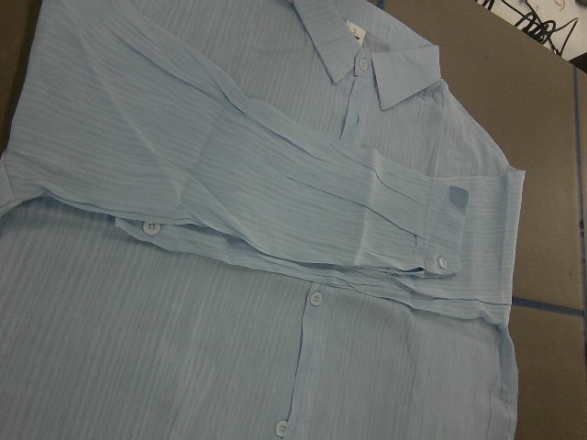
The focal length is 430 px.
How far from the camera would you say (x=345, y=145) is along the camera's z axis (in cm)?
43.5

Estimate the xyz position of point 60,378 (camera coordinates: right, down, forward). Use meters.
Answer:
(-0.156, 0.104, 0.284)

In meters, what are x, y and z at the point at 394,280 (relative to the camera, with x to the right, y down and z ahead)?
(0.103, 0.060, 0.434)

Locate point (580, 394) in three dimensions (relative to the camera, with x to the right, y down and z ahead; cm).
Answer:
(38.0, 22.9, 56.3)

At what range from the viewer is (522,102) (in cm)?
60.9

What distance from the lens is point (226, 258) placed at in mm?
352

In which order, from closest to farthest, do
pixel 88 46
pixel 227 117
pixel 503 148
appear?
1. pixel 88 46
2. pixel 227 117
3. pixel 503 148

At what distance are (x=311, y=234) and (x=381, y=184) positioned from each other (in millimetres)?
104

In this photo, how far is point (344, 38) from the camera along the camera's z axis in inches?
18.05

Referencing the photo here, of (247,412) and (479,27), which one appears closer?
(247,412)

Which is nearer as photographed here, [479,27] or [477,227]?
[477,227]

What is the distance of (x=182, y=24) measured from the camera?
0.370 meters

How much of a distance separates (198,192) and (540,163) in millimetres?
503

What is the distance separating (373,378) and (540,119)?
1.534ft

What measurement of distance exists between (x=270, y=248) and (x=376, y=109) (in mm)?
207

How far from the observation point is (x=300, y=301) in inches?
15.03

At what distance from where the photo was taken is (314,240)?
0.397 m

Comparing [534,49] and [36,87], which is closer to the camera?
[36,87]

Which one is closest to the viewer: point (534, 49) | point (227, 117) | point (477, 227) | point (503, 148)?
point (227, 117)

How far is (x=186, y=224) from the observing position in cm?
34.1

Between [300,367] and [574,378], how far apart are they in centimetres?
42.2

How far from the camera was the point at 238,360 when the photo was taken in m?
0.346

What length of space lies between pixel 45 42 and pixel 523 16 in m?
0.780
